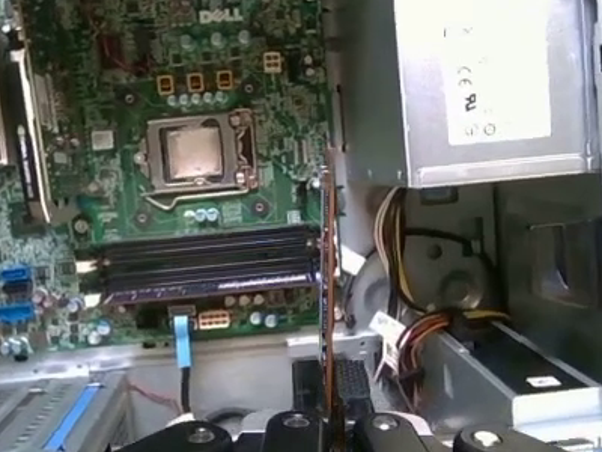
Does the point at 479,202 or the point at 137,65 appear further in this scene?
the point at 479,202

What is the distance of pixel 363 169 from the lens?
1.097 ft

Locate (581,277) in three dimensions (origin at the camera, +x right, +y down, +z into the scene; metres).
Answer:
(0.118, 0.022, 0.254)

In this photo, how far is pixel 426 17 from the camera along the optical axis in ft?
0.779

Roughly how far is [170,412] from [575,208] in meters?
0.285

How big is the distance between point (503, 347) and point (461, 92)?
148 mm

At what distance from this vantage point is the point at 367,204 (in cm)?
39.7

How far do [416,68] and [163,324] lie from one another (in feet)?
0.771

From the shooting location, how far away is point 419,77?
24.0 cm

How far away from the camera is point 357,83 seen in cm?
33.2

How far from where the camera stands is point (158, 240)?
0.372m

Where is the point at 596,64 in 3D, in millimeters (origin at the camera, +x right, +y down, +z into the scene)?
(118, -65, 239)

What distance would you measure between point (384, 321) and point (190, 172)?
0.505 ft

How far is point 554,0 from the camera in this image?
0.791ft

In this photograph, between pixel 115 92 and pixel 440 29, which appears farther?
pixel 115 92

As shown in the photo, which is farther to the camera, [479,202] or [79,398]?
[479,202]

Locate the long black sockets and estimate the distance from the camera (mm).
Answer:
(206, 261), 375 mm

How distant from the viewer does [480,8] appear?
23.9 centimetres
